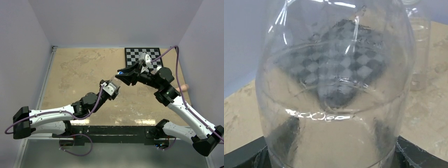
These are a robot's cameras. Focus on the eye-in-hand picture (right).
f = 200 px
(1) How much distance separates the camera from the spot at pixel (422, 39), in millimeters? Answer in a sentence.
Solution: Seen from the camera, the spot at pixel (422, 39) lies at a depth of 386 mm.
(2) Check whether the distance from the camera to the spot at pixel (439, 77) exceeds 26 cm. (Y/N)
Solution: Y.
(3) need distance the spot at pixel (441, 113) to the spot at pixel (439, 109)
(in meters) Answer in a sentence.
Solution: The spot at pixel (439, 109) lies at a distance from the spot at pixel (441, 113) of about 0.012 m.
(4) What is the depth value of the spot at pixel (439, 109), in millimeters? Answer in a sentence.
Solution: The spot at pixel (439, 109) lies at roughly 432 mm from the camera.
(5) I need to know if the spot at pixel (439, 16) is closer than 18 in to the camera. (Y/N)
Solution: N.
